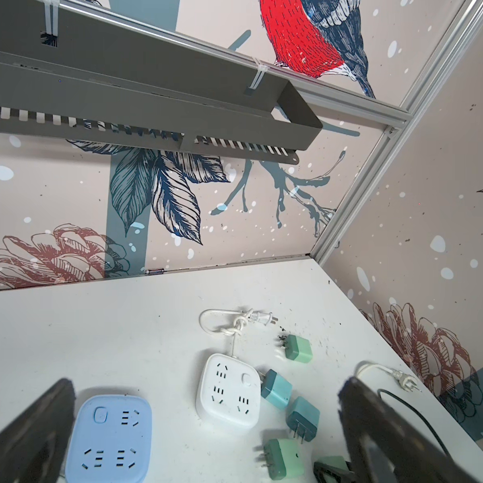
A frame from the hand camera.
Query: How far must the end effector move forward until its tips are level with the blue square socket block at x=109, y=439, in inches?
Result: roughly 5.4 in
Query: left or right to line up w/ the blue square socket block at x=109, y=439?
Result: left
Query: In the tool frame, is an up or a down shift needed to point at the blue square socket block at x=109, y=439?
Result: down
